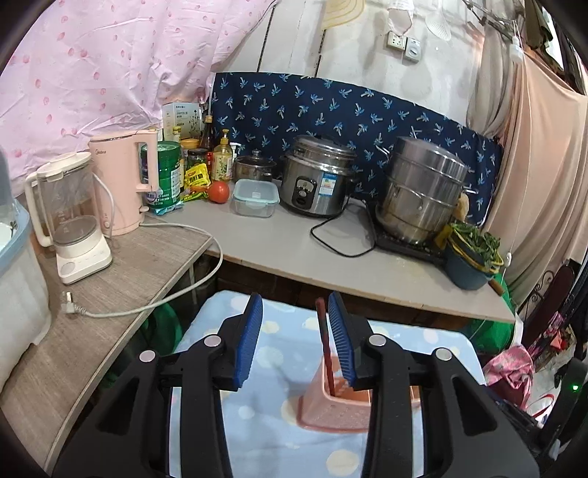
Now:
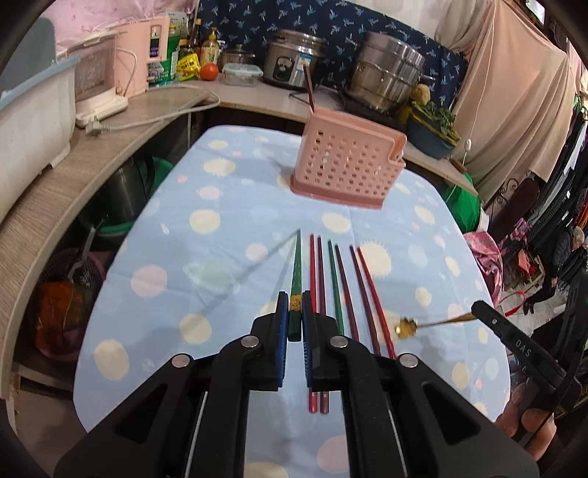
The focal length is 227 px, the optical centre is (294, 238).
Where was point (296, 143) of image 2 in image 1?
[311, 332]
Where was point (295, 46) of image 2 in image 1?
[316, 163]
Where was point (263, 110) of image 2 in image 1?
[275, 272]
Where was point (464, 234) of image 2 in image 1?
[495, 358]
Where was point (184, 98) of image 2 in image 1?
[178, 258]
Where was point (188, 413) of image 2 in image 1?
on the gripper
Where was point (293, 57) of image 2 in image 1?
[315, 178]
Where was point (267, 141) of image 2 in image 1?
[276, 331]
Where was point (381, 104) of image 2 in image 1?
[416, 235]
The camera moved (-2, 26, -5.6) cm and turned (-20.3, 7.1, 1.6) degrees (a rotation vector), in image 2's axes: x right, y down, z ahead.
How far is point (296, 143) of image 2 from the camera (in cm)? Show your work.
Match in image 1: (311, 332)
Lens distortion: too large to triangulate
Estimated depth ≈ 53.1 cm
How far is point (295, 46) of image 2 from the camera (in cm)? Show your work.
Match in image 1: (316, 163)
Lens distortion: too large to triangulate
Estimated depth ≈ 62.8 cm
